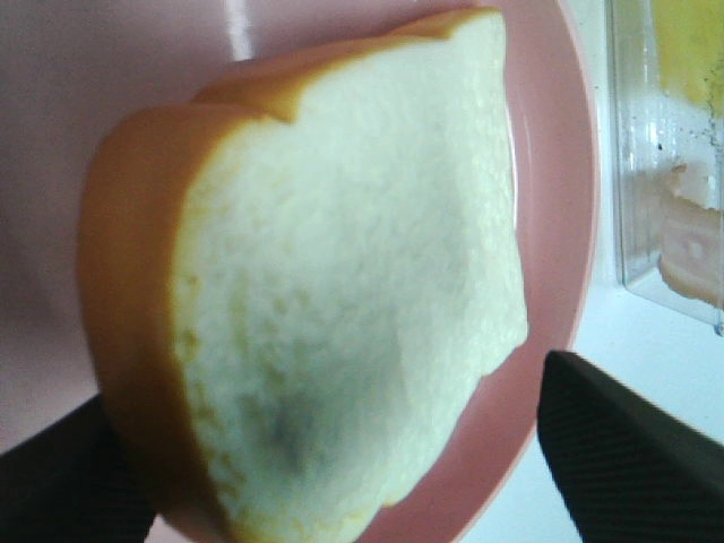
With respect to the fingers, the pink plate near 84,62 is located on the left.
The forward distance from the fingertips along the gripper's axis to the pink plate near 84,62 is 2.0 centimetres.
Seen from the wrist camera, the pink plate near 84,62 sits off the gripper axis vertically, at 6.7 centimetres up.
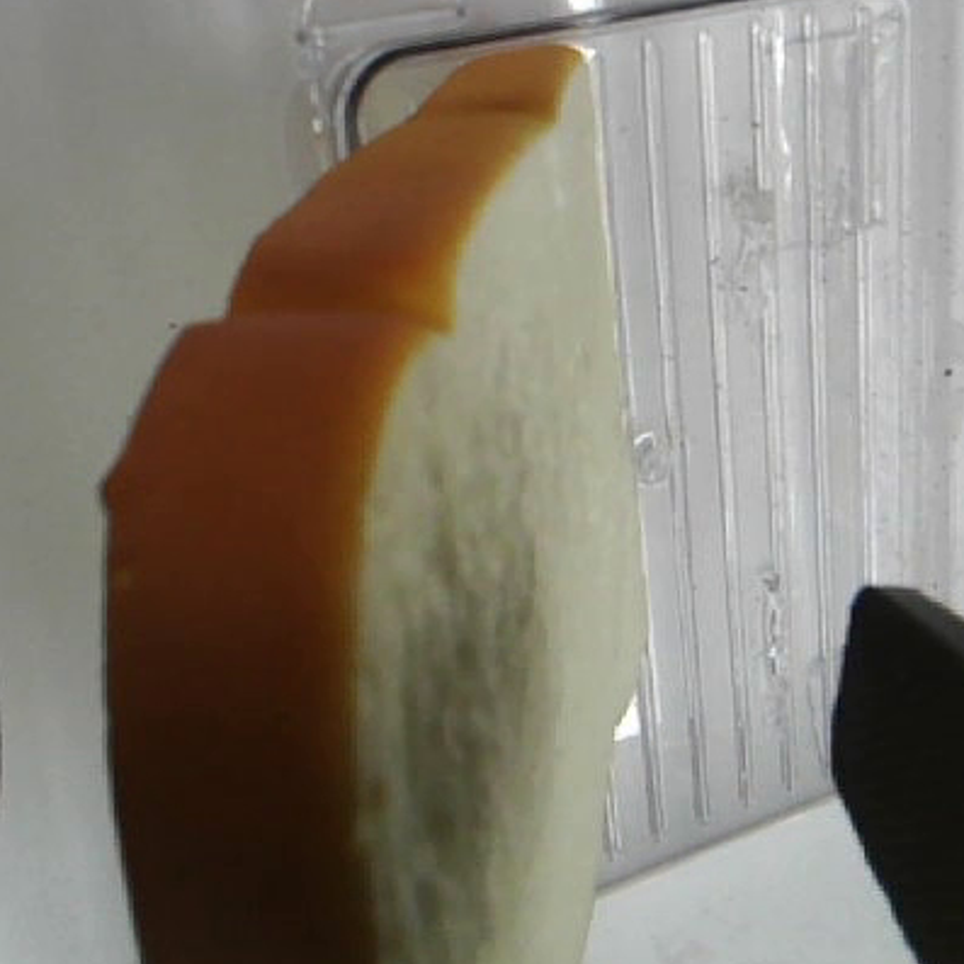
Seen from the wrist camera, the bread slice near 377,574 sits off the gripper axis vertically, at 2.9 centimetres up.
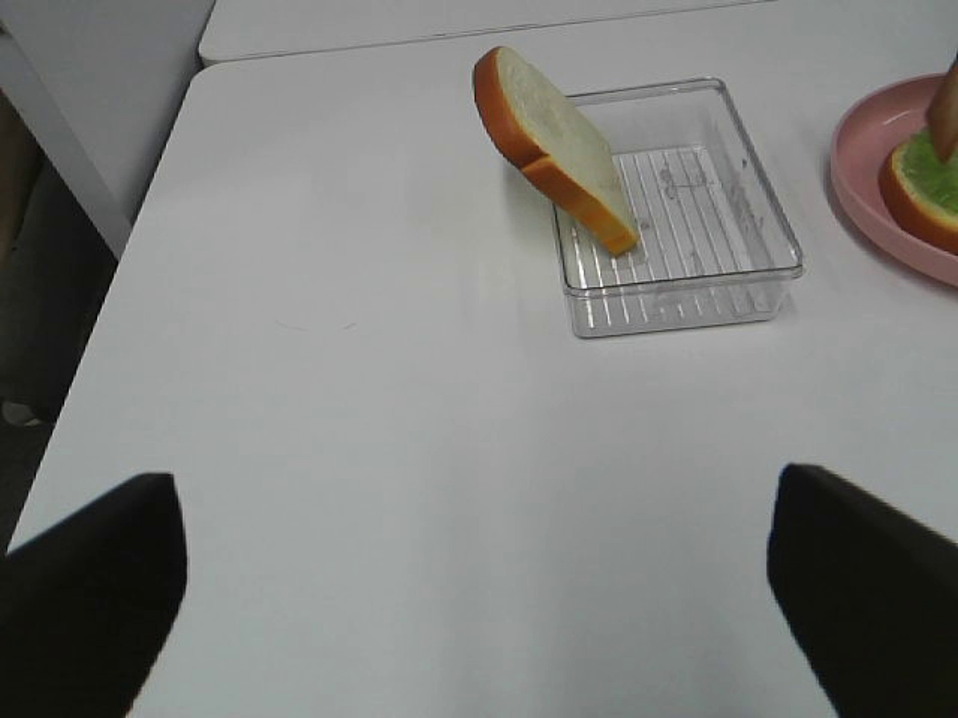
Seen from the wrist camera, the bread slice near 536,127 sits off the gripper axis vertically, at 2.7 centimetres up.
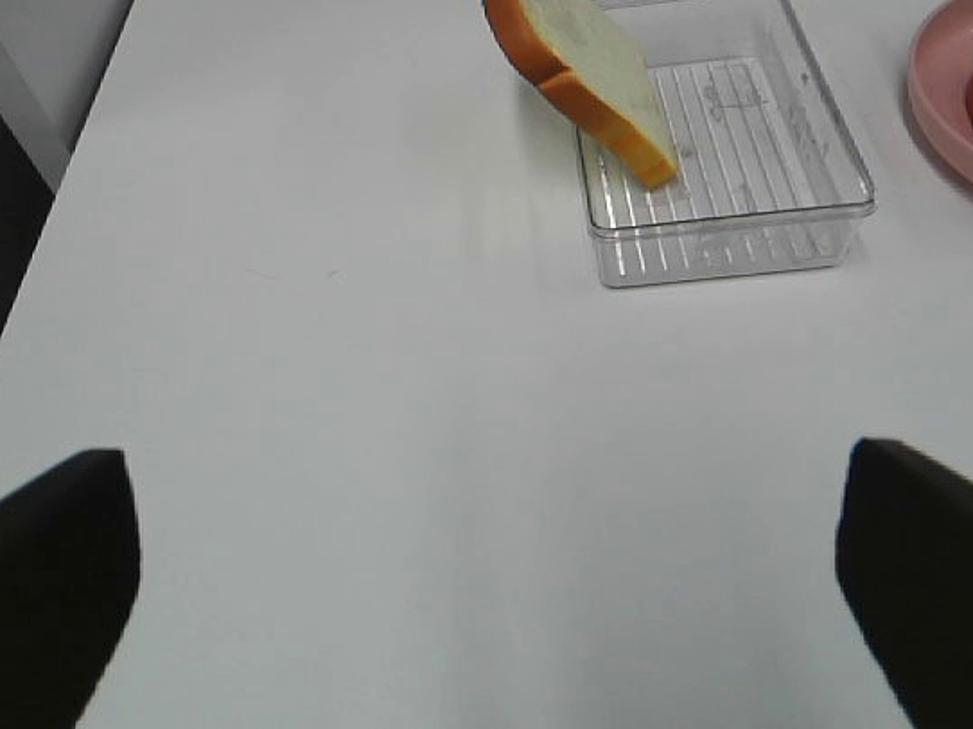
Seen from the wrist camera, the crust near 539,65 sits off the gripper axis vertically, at 1.5 centimetres up.
